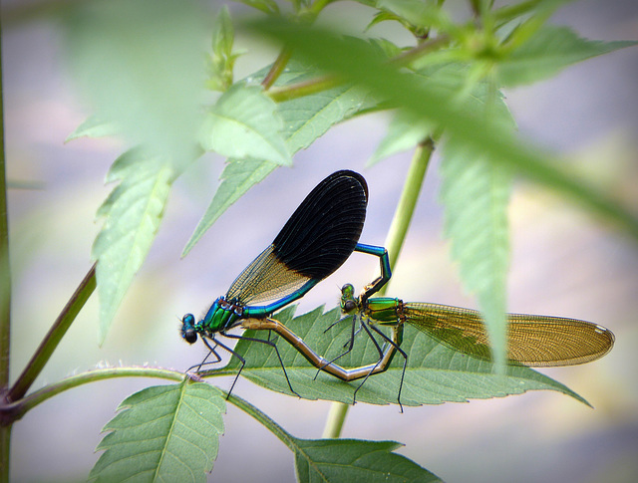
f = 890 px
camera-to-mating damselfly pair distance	13.7 cm.
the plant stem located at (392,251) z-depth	14.8 cm.
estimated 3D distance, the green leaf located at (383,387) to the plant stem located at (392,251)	2.3 cm.
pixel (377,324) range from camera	14.7 cm.
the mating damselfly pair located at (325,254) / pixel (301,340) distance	1.4 cm.
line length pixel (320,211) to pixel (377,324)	2.3 cm.
